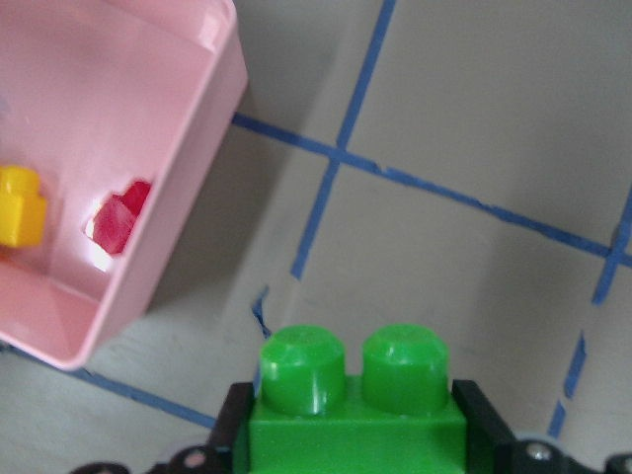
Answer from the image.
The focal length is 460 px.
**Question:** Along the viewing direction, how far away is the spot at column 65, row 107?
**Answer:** It's roughly 37.4 cm from the lens.

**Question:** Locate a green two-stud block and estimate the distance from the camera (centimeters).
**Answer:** column 354, row 396, 15.0 cm

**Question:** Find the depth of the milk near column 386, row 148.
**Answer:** I can't spot any milk.

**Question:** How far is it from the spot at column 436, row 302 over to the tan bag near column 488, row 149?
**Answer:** I don't see any tan bag in this image.

